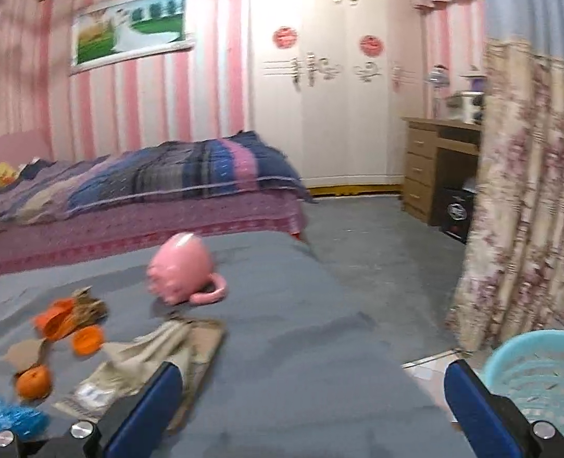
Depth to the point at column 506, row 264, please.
Maybe 0.725 m.
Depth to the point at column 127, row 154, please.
Maybe 2.404 m.
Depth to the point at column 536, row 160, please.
Maybe 0.627 m.
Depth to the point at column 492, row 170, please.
Maybe 0.690 m.
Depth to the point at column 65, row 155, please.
Maybe 2.778 m.
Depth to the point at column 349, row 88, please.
Maybe 2.532 m.
